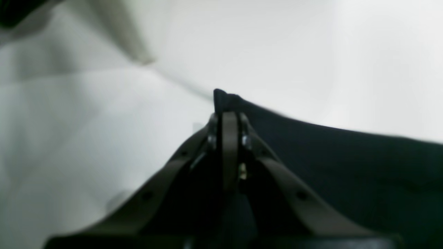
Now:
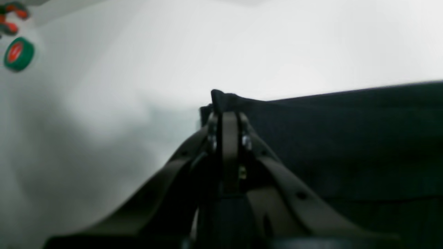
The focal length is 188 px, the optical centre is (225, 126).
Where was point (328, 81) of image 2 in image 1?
out of view
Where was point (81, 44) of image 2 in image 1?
out of view
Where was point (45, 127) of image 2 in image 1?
out of view
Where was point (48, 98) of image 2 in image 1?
out of view
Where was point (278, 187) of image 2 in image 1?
on the gripper
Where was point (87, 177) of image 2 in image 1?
out of view
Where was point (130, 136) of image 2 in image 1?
out of view
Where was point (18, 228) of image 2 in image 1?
out of view
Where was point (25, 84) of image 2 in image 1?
out of view
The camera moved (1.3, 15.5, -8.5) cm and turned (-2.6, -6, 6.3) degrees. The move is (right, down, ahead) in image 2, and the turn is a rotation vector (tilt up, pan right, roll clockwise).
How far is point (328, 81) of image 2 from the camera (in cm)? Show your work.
Match in image 1: out of view, so can't triangulate
Depth ~ 21.5 cm
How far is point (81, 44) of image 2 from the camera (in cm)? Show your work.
Match in image 1: out of view, so can't triangulate
Depth ~ 27.4 cm
